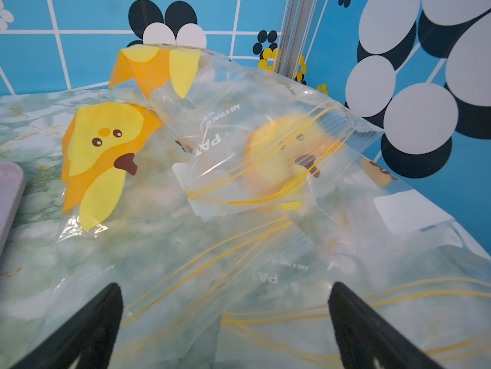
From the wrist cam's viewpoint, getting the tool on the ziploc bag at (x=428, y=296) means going down.
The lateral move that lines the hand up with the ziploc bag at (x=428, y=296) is 0.171 m to the right.
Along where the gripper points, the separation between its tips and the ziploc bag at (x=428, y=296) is 0.054 m.
